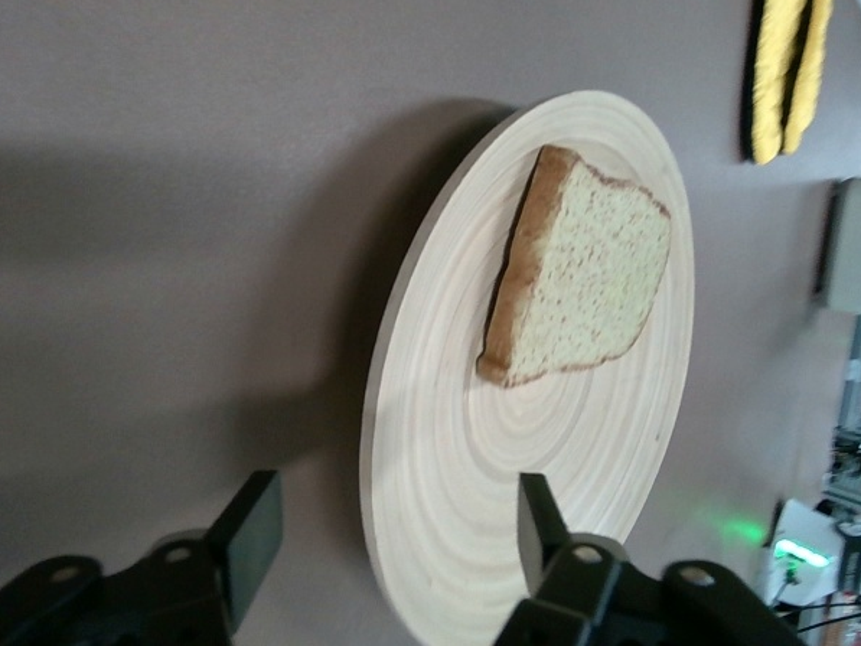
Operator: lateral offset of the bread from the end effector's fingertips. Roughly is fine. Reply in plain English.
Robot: Close to 94 mm to the right.
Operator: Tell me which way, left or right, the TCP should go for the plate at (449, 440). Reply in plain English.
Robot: I'd say right.
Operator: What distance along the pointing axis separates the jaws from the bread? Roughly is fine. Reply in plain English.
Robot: Looks like 136 mm.
